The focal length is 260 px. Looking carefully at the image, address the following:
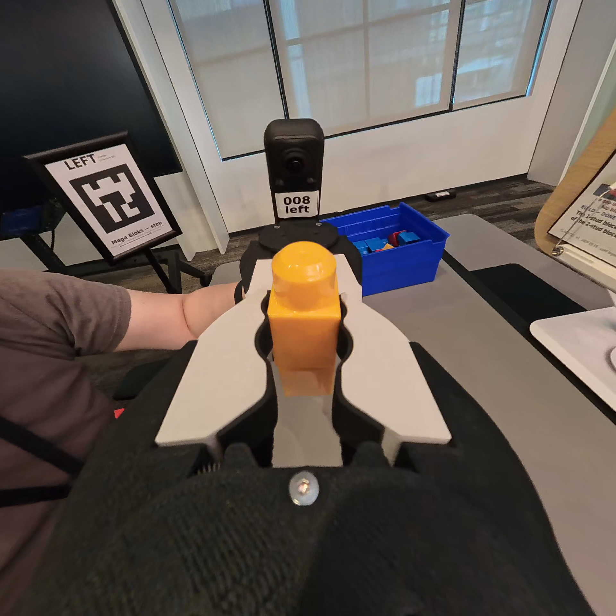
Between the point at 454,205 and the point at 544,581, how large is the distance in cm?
312.7

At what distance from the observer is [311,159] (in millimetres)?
199

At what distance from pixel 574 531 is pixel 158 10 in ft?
10.613

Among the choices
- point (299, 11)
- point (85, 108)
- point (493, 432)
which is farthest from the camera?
point (299, 11)

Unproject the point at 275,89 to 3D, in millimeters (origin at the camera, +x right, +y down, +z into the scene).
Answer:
(-289, -1942, 2292)

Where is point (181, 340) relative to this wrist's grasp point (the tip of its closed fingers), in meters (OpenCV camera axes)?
(-0.221, 0.063, 0.310)

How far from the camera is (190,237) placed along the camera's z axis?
2.716 metres

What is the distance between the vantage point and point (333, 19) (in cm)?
207.4

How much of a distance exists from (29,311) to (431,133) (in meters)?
3.207

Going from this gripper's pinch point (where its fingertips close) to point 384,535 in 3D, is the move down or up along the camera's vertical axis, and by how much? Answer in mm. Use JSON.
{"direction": "down", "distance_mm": 46}

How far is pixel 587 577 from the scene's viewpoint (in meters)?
0.206

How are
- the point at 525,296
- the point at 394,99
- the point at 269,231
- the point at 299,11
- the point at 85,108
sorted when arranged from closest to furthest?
the point at 269,231
the point at 525,296
the point at 85,108
the point at 299,11
the point at 394,99

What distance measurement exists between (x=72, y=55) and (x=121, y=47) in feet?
0.628

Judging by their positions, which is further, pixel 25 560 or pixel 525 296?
pixel 525 296

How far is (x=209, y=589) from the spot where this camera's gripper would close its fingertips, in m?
0.118

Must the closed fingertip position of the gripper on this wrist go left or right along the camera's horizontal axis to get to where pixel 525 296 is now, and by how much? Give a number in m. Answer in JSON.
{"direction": "right", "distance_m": 0.383}

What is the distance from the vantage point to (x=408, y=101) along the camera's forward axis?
2426mm

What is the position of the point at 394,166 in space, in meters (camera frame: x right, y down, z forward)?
(0.900, -1.473, 2.681)

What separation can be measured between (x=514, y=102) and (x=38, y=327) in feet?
12.058

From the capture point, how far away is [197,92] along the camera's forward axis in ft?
7.274

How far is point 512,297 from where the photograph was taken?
457mm

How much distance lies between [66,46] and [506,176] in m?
3.626

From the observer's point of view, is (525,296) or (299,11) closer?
(525,296)

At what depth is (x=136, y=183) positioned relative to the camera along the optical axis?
2.572ft

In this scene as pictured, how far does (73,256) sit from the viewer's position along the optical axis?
285.3 cm

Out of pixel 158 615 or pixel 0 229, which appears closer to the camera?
pixel 158 615

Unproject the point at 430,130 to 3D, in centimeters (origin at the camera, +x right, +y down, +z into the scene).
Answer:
(119.3, -173.2, 252.0)
